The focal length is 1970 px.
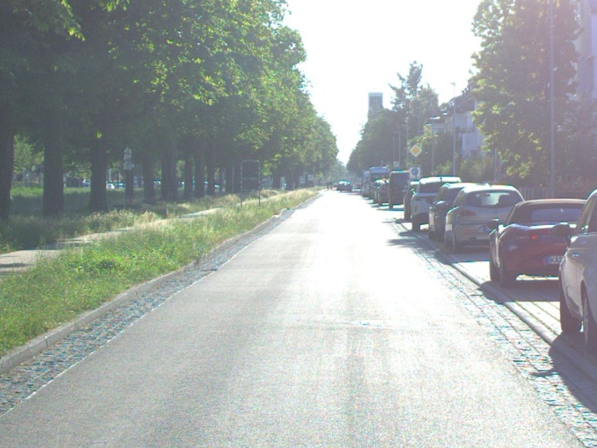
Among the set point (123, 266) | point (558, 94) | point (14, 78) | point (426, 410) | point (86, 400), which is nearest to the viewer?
point (426, 410)

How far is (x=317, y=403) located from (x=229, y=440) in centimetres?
187

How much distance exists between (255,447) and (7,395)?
361cm

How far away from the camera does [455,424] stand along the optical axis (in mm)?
12744

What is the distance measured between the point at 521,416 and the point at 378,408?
3.44ft

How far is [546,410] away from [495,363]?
11.4ft

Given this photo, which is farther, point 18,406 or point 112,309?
point 112,309

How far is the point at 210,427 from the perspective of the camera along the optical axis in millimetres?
12714

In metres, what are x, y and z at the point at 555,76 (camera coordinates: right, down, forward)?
(9.54, -5.45, 72.91)

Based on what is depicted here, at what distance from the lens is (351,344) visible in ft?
59.8

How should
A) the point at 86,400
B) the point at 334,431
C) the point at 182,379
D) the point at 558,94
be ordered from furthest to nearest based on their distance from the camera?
the point at 558,94
the point at 182,379
the point at 86,400
the point at 334,431

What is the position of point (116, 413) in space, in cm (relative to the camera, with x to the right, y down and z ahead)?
(-123, 128, 1343)

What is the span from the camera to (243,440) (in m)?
11.9

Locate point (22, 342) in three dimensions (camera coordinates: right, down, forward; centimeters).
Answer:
(-247, 105, 1767)

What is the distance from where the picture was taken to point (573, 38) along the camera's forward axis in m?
72.5

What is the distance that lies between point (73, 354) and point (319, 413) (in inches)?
215

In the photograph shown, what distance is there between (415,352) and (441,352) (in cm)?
25

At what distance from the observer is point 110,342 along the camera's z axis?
19.3m

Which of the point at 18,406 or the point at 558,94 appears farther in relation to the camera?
the point at 558,94

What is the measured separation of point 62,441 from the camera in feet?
39.9

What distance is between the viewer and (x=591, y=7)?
7301cm

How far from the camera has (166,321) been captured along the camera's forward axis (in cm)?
2137

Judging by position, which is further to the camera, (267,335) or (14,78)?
(14,78)
